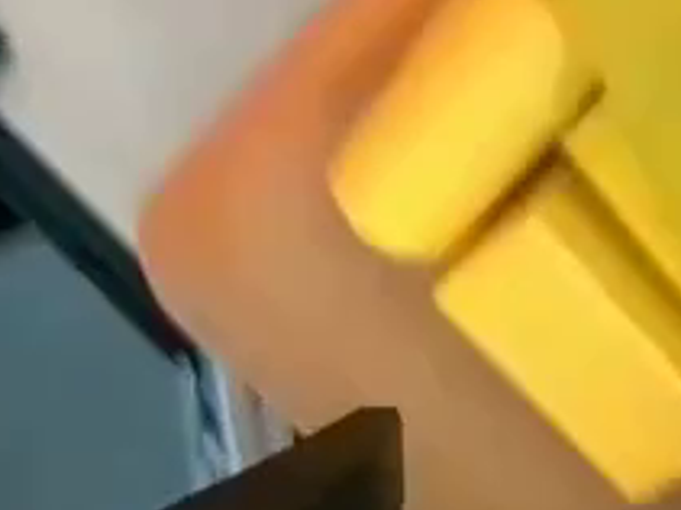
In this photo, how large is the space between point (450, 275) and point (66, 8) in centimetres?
11.0

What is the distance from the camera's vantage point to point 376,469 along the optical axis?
9.4 centimetres

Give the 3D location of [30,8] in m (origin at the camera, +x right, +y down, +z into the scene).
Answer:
(-0.066, -0.055, 0.253)

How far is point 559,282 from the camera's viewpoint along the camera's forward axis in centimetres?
18.8

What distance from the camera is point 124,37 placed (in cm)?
24.6

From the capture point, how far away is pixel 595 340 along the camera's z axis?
19.1 cm

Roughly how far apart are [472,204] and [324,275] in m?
0.03

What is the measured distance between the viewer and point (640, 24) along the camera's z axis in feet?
0.51

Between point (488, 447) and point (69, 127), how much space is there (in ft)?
0.41

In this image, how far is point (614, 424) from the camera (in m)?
0.20

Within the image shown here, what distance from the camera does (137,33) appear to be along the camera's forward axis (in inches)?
9.59

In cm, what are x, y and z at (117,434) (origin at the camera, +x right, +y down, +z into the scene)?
(-33.7, 28.5, 177.8)

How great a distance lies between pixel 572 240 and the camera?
0.610 feet

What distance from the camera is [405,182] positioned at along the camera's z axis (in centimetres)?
18.3

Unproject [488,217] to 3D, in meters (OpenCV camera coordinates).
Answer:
(0.029, -0.007, 0.198)
